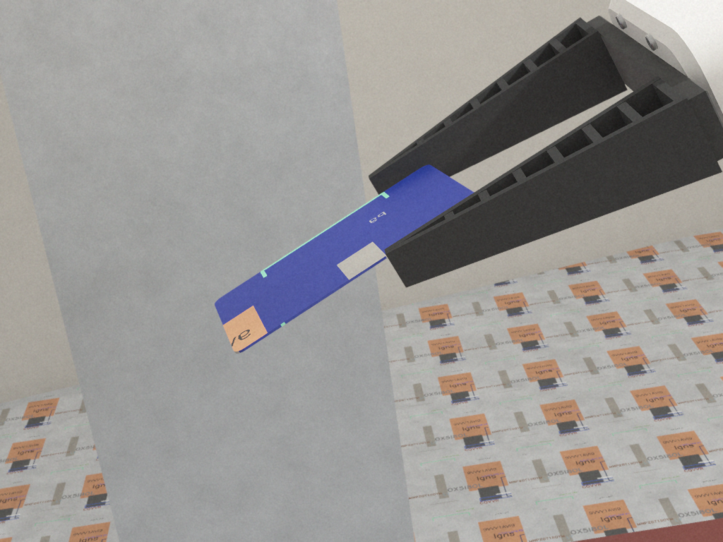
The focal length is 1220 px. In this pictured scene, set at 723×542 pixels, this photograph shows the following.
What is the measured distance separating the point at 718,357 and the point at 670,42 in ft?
7.856

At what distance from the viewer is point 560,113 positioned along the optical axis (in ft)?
1.345

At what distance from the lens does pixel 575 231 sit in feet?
10.324

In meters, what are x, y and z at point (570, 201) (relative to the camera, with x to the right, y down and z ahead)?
(0.056, -0.019, 0.330)

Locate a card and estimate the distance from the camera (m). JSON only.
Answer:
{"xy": [334, 257], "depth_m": 0.384}

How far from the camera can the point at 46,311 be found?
111.89 inches

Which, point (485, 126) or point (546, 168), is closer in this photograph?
point (546, 168)

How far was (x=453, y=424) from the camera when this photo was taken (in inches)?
98.84

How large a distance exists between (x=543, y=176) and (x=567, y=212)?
0.013m

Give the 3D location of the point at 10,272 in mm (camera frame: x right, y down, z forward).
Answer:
(-800, 2, 2788)

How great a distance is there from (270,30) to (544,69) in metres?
1.232

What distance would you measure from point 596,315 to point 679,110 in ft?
8.595

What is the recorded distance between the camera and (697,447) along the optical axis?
2307 mm

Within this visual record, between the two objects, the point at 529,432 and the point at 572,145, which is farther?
the point at 529,432

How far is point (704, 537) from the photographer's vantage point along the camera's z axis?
2.223 feet

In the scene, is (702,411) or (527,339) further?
(527,339)

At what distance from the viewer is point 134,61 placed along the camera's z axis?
1.600m

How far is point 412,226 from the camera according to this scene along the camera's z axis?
37.0 cm
